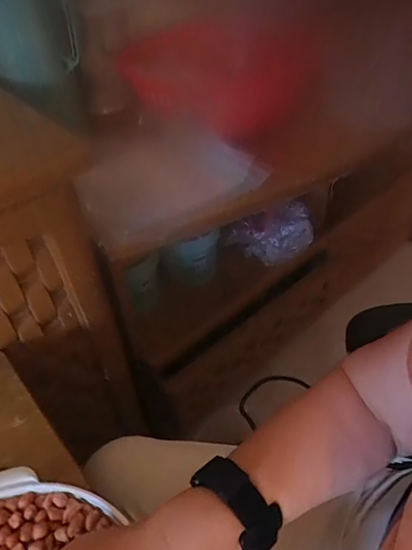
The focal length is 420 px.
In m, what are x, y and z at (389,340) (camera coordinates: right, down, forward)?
(0.137, 0.049, 0.314)

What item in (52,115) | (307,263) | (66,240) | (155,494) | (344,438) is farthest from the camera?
(307,263)

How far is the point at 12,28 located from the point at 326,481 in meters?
0.668

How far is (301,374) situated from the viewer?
1.015 m

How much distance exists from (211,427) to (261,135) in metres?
0.557

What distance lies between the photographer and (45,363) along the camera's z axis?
560mm

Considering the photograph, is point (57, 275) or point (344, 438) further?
point (57, 275)

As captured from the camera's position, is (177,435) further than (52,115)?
Yes

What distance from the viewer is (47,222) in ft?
1.501

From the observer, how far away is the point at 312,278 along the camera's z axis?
3.177 feet

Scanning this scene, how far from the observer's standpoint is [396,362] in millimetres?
298

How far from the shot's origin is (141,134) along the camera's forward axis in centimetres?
72.7

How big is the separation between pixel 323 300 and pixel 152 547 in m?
0.853

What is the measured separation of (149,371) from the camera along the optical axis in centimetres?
73.4

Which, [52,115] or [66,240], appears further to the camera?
[52,115]

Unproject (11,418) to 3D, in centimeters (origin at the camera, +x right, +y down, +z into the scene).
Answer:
(-19.7, 14.5, 42.5)

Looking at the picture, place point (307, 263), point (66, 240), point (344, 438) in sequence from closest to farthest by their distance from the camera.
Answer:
1. point (344, 438)
2. point (66, 240)
3. point (307, 263)

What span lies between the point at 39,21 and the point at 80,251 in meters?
0.334

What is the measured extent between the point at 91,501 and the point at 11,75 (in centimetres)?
60.3

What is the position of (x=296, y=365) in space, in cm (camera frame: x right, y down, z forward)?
(21.9, 21.8, 101.2)

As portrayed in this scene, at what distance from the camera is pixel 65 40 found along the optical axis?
0.602 meters

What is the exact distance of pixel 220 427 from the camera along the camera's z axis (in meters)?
0.832

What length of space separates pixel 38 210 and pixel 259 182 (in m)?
0.344
